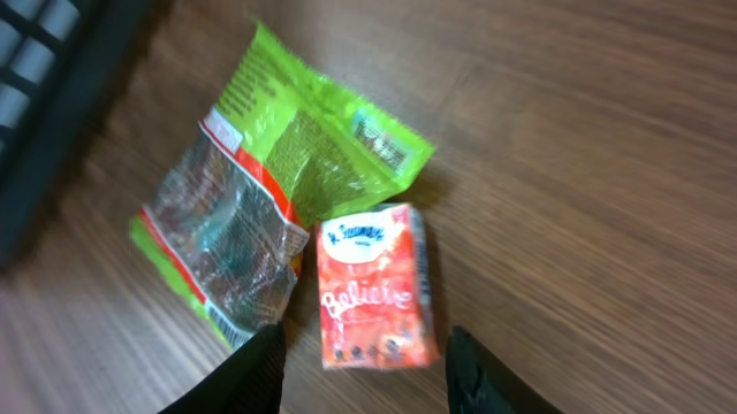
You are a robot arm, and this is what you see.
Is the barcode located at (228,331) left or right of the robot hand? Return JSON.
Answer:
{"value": "left"}
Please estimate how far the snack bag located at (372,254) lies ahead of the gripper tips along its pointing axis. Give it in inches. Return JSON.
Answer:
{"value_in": 3}
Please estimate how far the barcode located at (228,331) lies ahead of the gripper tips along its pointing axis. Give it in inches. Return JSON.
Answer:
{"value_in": 3}
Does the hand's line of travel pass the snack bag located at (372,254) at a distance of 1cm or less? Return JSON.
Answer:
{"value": false}
